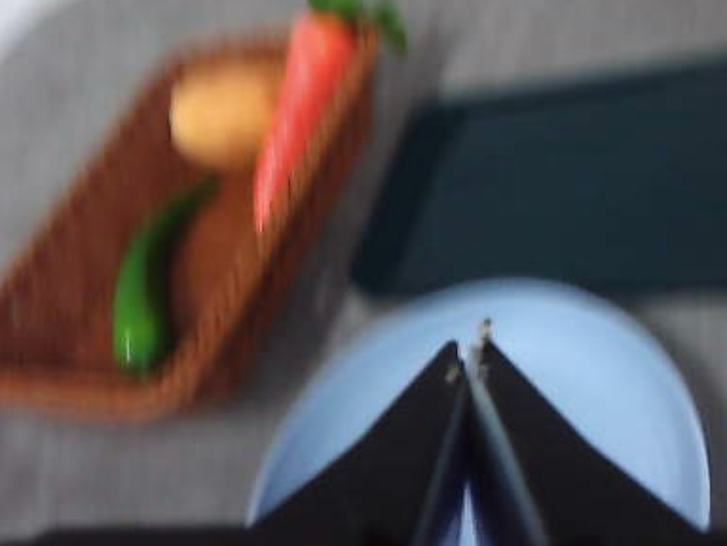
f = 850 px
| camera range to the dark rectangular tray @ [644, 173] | 425 millimetres |
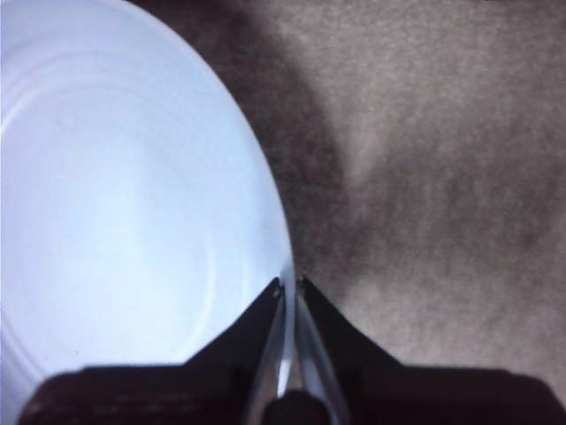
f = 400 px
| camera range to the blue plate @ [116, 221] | 166 millimetres |
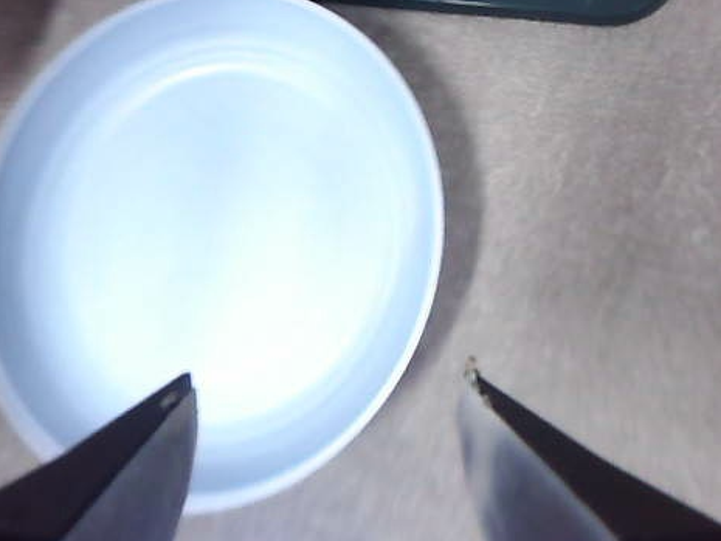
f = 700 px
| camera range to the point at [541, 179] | 259 millimetres |
